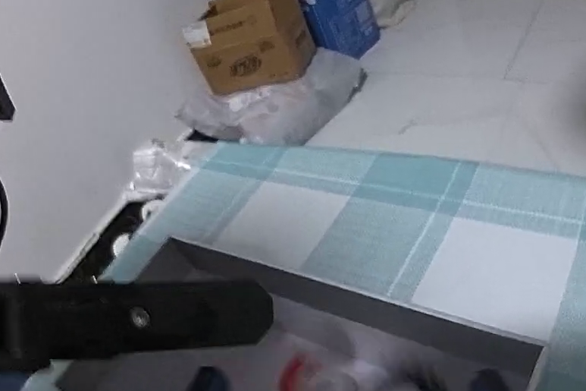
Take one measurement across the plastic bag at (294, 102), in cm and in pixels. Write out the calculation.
Real size ~ 43.1 cm
Endpoints: (208, 134), (363, 77)
Size in the image = sqrt((363 - 208)**2 + (134 - 77)**2) = 165 px
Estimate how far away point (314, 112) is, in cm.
109.0
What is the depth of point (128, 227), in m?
1.041
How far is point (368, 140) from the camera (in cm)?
105.0
